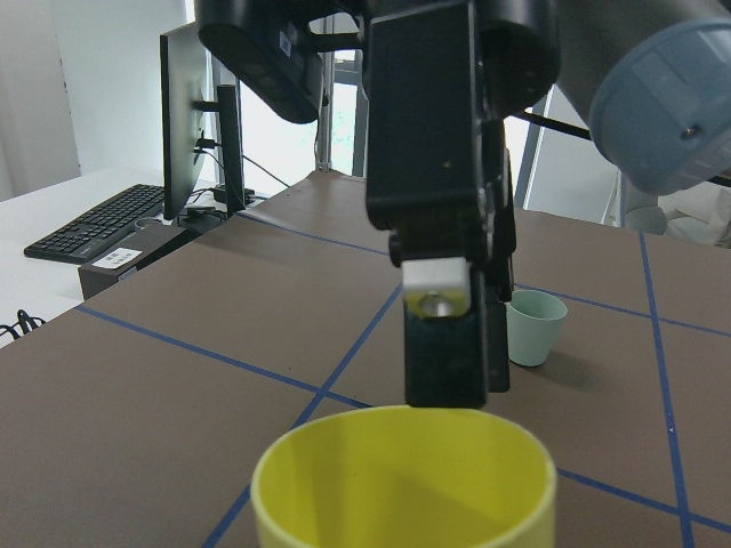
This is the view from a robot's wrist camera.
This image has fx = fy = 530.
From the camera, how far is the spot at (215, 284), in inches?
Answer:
Looks like 33.4 inches.
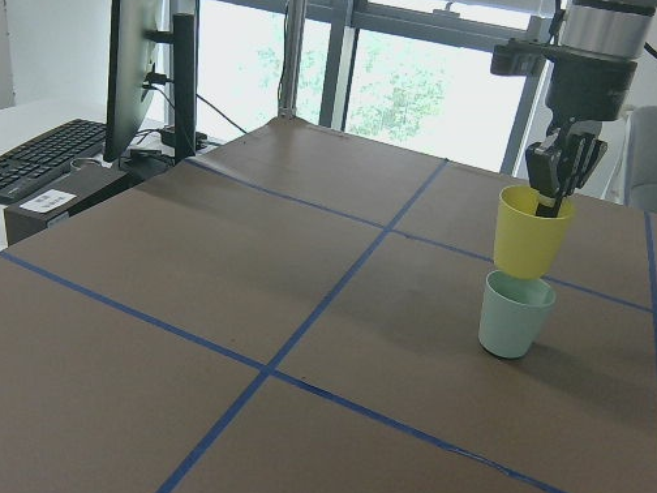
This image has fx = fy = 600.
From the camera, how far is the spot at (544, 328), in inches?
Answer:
Looks like 31.0 inches.
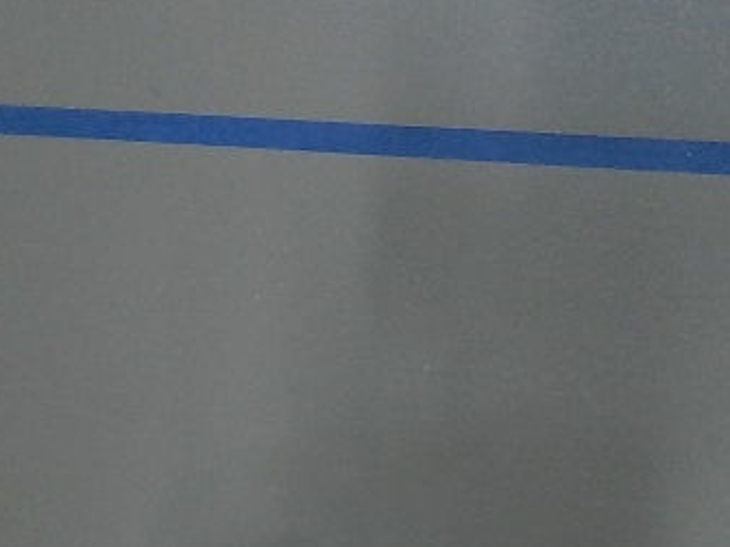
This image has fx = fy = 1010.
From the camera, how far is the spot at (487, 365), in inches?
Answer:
Looks like 12.4 inches.
